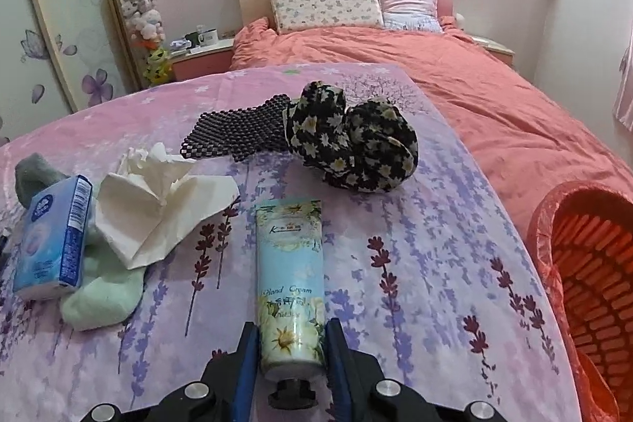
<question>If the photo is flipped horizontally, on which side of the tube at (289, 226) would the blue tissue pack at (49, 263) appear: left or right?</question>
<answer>right</answer>
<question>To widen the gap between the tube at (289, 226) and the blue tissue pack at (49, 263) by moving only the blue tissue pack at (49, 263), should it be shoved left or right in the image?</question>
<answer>left</answer>
